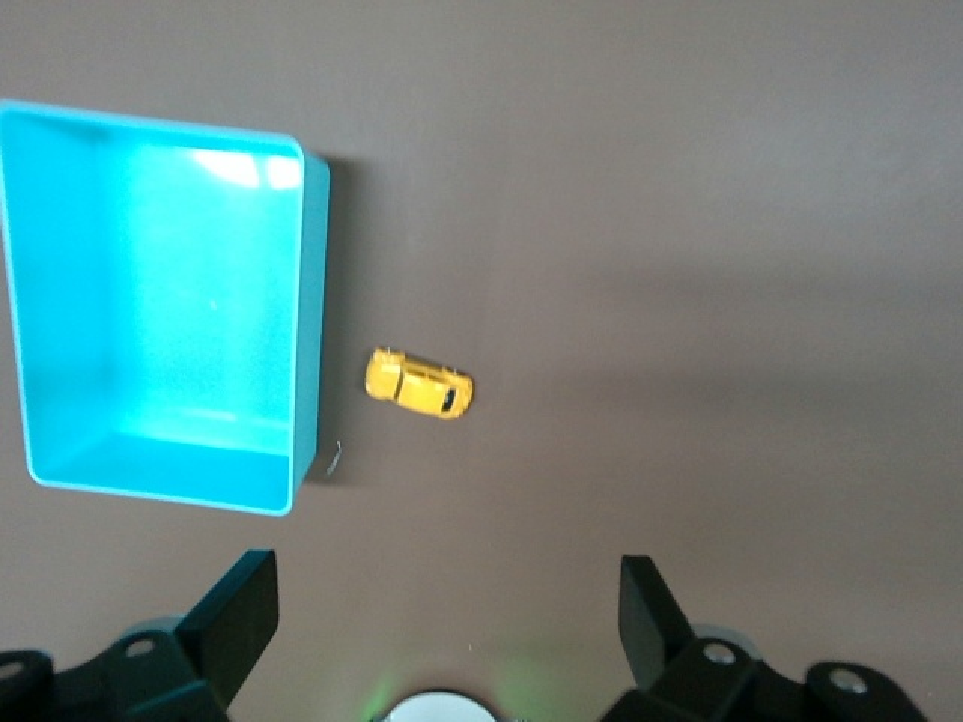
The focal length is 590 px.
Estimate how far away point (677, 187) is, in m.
0.533
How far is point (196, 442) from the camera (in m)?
0.612
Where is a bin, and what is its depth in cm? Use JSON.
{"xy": [309, 301], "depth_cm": 50.7}
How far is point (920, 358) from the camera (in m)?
0.570
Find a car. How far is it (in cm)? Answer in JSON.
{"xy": [420, 384], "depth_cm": 55.3}
